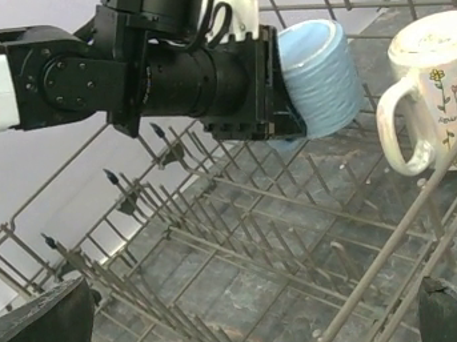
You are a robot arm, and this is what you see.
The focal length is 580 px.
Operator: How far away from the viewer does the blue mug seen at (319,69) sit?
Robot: about 55.0 centimetres
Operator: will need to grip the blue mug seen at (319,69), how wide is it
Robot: about 7.2 centimetres
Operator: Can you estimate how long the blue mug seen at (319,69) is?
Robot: about 11.5 centimetres
